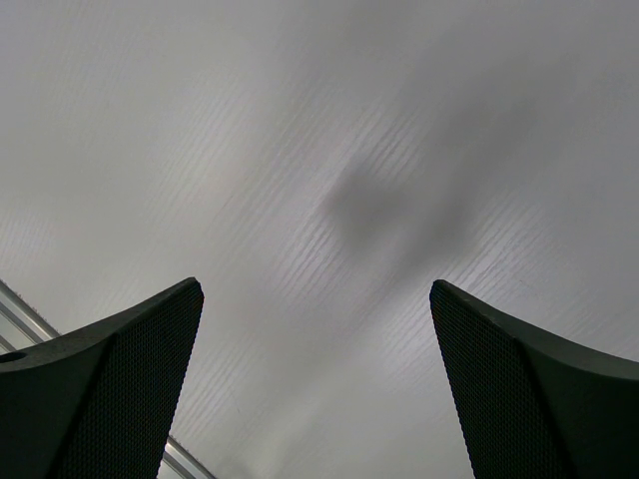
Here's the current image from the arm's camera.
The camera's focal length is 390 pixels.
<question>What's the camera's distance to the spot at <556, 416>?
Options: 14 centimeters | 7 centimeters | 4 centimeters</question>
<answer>7 centimeters</answer>
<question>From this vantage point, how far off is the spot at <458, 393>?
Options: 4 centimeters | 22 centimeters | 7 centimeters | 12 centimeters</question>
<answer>12 centimeters</answer>
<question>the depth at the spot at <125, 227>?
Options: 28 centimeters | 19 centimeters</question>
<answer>28 centimeters</answer>
